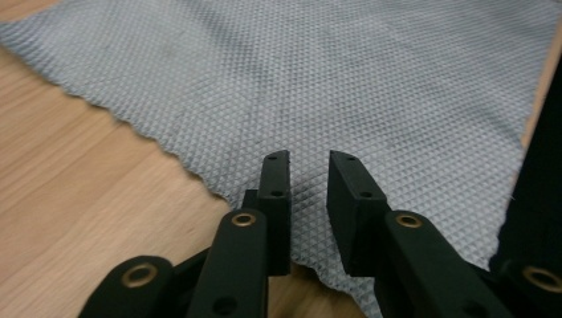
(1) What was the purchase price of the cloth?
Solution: The photo cannot show that
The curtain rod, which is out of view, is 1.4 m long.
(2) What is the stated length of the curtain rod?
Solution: 1.4 m
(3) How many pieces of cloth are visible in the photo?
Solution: One piece of cloth
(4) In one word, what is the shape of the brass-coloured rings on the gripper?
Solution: Round
(5) Range to the cloth located at column 297, row 80?
Solution: About 18.1 centimeters from the camera.
